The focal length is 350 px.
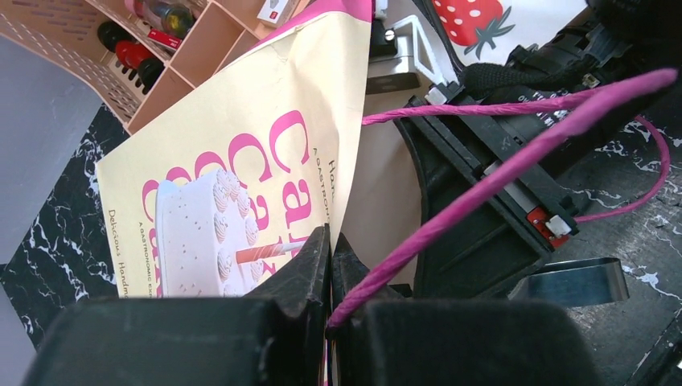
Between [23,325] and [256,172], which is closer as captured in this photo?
[256,172]

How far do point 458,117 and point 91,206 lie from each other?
543mm

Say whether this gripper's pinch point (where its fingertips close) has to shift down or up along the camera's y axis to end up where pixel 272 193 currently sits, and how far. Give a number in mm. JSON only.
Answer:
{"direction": "up", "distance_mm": 20}

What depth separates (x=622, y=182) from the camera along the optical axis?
25.5 centimetres

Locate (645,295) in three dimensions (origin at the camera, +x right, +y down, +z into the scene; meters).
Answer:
(0.215, 0.069, 0.238)

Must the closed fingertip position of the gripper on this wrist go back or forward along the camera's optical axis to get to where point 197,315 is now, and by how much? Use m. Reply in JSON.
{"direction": "back", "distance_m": 0.116}

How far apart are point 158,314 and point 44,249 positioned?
26.15 inches

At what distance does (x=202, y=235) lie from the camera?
0.187 metres

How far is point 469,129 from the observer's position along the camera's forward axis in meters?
0.164

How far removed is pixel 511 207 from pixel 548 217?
0.052 feet

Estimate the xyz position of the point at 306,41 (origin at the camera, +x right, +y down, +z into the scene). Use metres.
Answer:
(-0.014, -0.077, 0.172)

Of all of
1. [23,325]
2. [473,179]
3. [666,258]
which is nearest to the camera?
[473,179]

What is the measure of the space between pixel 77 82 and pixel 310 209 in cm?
55.9

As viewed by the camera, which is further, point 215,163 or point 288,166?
point 215,163

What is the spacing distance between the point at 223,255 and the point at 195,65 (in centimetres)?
26.9

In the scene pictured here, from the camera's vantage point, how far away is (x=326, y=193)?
0.510ft

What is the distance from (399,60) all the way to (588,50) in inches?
3.38

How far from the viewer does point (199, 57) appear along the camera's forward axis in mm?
368

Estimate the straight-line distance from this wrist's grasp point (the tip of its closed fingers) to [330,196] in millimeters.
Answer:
19

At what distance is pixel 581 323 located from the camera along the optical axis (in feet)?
0.818

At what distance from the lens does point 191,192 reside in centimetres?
19.6

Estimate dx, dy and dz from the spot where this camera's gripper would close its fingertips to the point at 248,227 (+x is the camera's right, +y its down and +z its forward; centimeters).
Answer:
(-4.3, -0.3, 3.2)

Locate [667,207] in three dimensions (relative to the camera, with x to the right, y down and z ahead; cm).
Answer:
(23.5, 0.8, 24.2)

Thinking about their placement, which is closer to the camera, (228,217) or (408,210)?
(228,217)

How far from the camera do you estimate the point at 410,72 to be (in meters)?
0.188

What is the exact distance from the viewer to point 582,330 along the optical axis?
9.78 inches

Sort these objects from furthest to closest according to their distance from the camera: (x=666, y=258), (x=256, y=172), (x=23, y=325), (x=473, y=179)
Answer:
(x=23, y=325) > (x=666, y=258) > (x=256, y=172) > (x=473, y=179)
